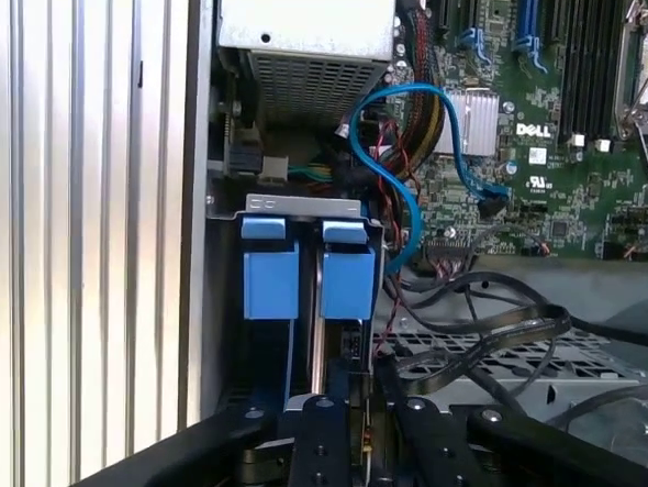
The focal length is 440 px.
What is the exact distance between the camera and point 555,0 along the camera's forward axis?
0.987 feet

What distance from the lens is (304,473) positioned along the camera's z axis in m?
0.08

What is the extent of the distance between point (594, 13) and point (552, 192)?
0.13 meters

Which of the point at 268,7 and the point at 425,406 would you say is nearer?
the point at 425,406

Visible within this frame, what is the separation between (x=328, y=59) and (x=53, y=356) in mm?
286

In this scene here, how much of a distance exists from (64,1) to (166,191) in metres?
0.14

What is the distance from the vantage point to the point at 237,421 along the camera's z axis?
9.9 centimetres

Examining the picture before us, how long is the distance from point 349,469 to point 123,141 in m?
0.29

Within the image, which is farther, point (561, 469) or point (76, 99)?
point (76, 99)

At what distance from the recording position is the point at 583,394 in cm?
24.5

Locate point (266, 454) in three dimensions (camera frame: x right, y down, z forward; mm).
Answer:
(-13, 46, 95)

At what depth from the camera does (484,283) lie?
0.33 meters

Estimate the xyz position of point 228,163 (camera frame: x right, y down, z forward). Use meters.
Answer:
(-0.039, -0.033, 0.178)

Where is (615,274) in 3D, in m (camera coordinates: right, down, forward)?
(0.233, 0.025, 0.344)

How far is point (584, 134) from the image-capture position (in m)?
0.31

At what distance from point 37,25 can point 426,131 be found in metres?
0.27

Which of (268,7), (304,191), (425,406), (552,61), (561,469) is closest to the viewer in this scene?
(561,469)

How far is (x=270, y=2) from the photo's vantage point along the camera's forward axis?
150 millimetres

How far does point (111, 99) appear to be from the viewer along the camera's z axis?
0.30 metres

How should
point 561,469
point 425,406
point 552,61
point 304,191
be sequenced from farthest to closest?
point 552,61, point 304,191, point 425,406, point 561,469

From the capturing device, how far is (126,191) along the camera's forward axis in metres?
0.30

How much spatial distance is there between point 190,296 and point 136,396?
0.21 m

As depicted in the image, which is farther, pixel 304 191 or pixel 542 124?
pixel 542 124
